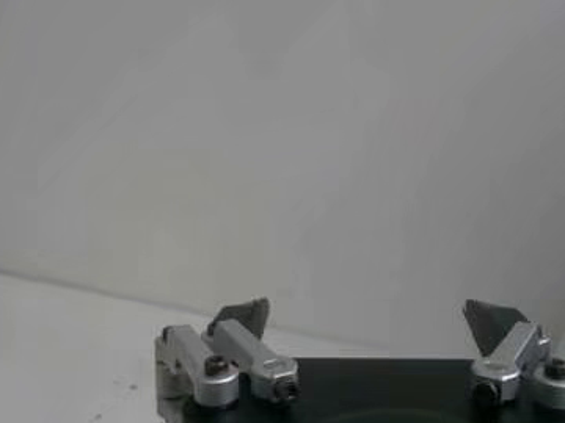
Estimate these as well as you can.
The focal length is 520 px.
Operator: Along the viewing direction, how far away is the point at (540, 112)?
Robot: 19.6 in
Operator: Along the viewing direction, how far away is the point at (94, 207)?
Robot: 23.4 in
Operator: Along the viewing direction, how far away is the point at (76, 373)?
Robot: 18.9 in
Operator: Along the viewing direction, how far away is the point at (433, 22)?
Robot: 19.4 in
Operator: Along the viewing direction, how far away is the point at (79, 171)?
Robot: 23.1 in
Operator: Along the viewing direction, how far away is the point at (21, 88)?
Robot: 22.6 in
